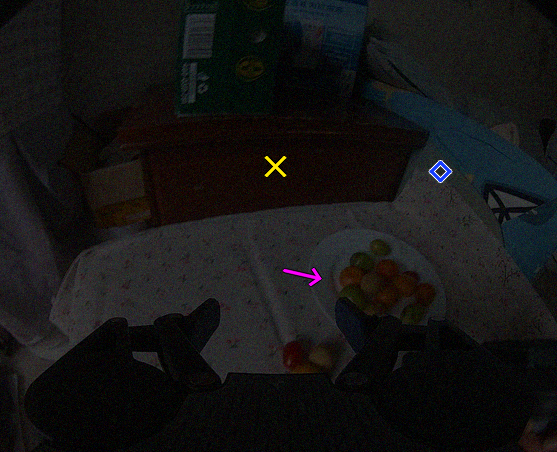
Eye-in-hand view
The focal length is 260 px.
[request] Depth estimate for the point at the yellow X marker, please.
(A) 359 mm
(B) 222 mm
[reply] (A) 359 mm
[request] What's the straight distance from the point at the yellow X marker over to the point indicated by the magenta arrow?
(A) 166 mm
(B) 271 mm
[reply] (A) 166 mm
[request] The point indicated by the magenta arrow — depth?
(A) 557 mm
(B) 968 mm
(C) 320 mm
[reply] (C) 320 mm
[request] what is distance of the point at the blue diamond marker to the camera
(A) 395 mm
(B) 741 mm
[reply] (A) 395 mm
